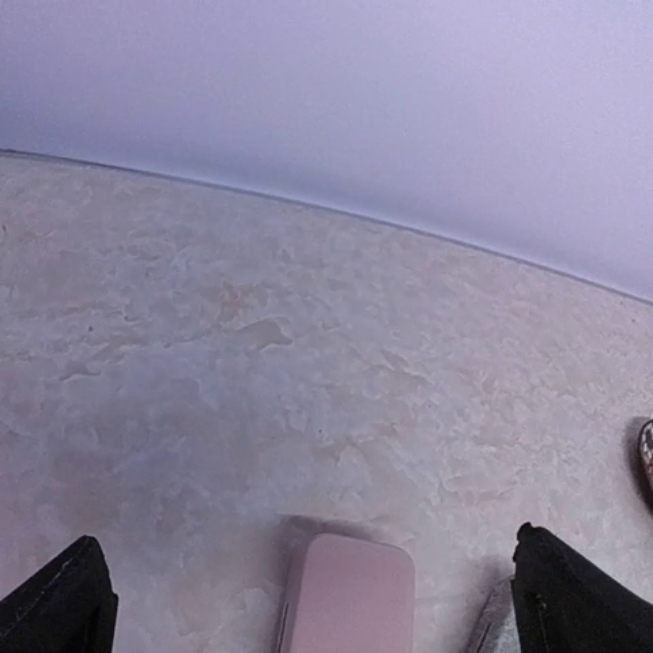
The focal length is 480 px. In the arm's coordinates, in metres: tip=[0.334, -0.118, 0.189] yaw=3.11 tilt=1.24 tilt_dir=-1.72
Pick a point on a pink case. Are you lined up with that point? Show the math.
Pink case: pixel (348, 604)
Where the gripper would land if it went straight down: (204, 644)
Offset right in the picture ≈ 0.071 m
Offset up in the picture ≈ 0.022 m
Picture right, in the arm's axes = (cos(yaw), sin(yaw)) = (cos(3.11), sin(3.11)) = (-1.000, 0.032)
Picture up, in the arm's axes = (-sin(yaw), cos(yaw)) = (-0.032, -1.000)
Move = offset right * picture right + offset up * picture up = 0.071 * (-1.000, 0.032) + 0.022 * (-0.032, -1.000) = (-0.072, -0.020) m
New position = tip + move = (0.334, -0.118) + (-0.072, -0.020) = (0.262, -0.138) m
Distance to move = sqrt((-0.072)^2 + (-0.020)^2) = 0.075 m
Lined up (within 0.02 m)? 0.075 >= 0.02, so no
